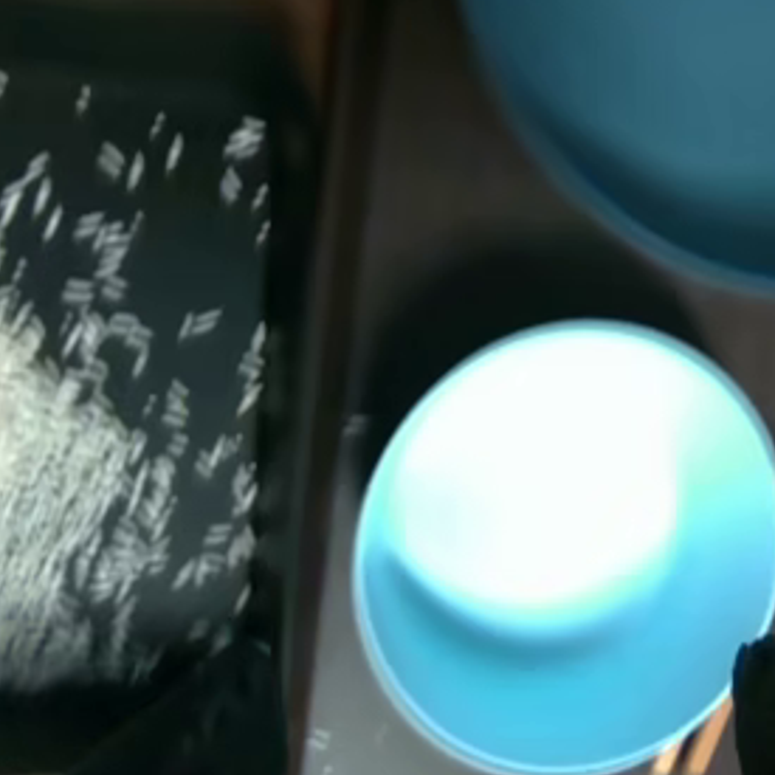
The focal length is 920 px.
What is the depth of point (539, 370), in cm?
27.6
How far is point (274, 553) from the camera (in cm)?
26.2
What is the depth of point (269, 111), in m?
0.258
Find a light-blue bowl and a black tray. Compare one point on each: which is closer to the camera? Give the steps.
Light-blue bowl: pixel (567, 559), depth: about 28.8 cm
Black tray: pixel (193, 60), depth: about 25.2 cm
Compare the depths: 25.2 < 28.8
Closer to the camera: black tray
